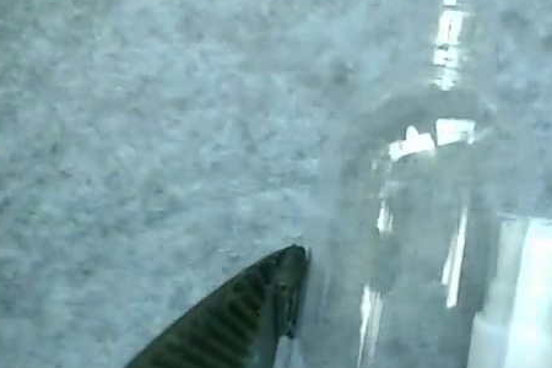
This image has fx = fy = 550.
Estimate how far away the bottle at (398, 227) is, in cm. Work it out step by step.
True span ≈ 3.9 cm
Opposite edges: (331, 214), (492, 247)
Span in pixels = √((492 - 331)² + (247 - 214)²) = 164 px
Depth = focal length × true span / span in pixels = 550 × 3.9 / 164 = 13.1 cm
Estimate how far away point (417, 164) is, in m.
0.13
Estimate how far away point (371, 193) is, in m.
0.13
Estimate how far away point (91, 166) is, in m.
0.13
